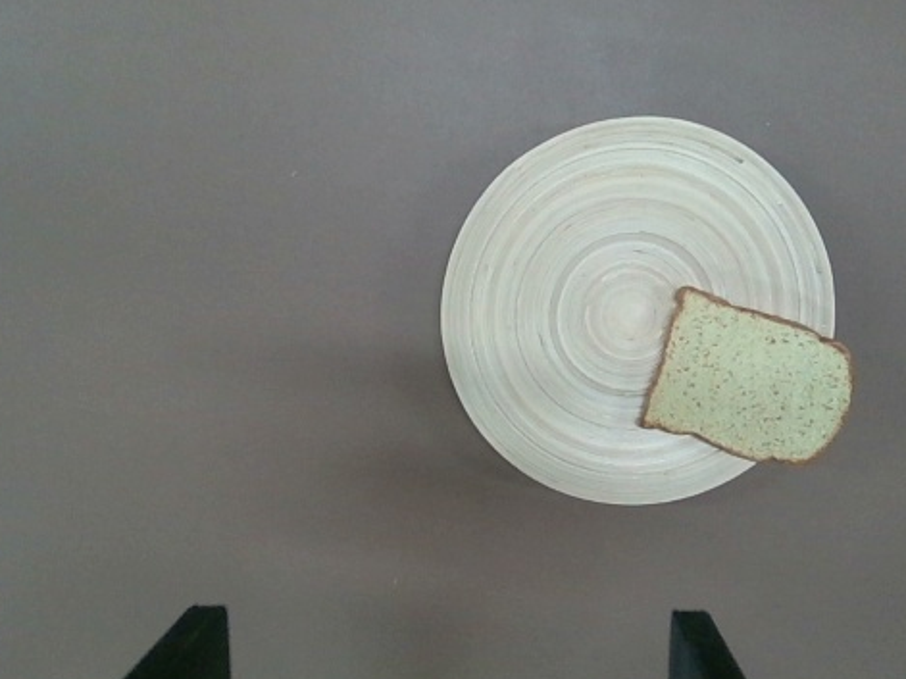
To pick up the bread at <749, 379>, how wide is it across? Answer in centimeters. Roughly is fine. 14 centimeters
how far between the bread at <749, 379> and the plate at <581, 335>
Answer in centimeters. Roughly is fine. 13 centimeters
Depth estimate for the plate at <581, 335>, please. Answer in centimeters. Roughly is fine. 60 centimeters
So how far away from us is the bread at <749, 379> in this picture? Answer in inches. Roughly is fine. 22 inches
